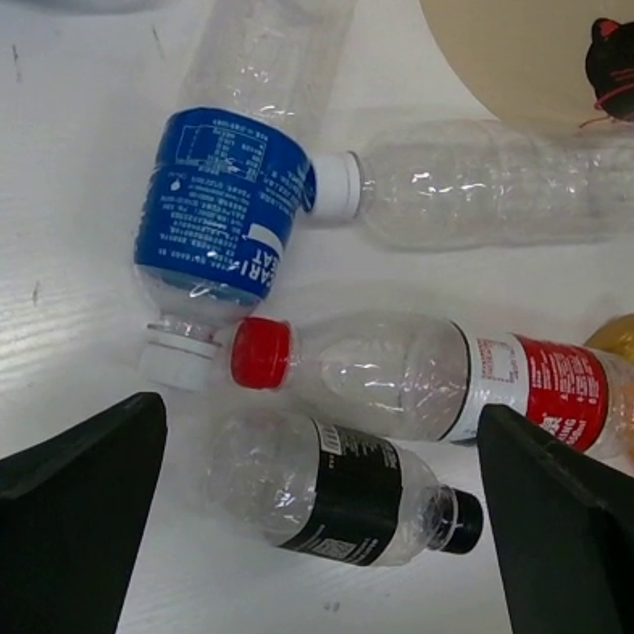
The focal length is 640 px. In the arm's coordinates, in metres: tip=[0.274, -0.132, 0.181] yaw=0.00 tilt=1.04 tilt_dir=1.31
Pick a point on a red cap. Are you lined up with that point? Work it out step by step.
Red cap: pixel (263, 341)
Going straight down, the gripper lands at: (187, 405)
Offset right in the image: about 0.024 m
Offset up in the image: about 0.028 m
Image right, in the arm's axes = (cos(yaw), sin(yaw)) = (cos(0.00), sin(0.00)) = (1.000, 0.000)
Image up, in the arm's axes = (-sin(yaw), cos(yaw)) = (0.000, 1.000)
Move = offset right * image right + offset up * image up = 0.024 * (1.000, 0.000) + 0.028 * (0.000, 1.000) = (0.024, 0.028) m
Target = tip + move = (0.274, -0.132) + (0.024, 0.028) = (0.298, -0.104) m
Length of the move = sqrt(0.024^2 + 0.028^2) = 0.037 m
Lined up (within 0.02 m)? 0.037 >= 0.02, so no
